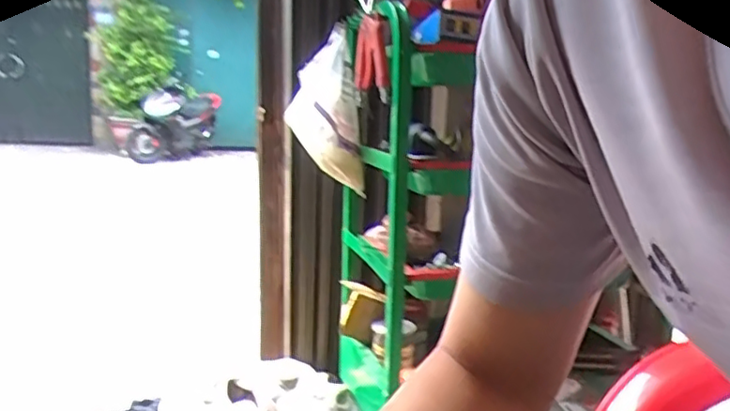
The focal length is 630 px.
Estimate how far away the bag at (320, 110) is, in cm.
124.0
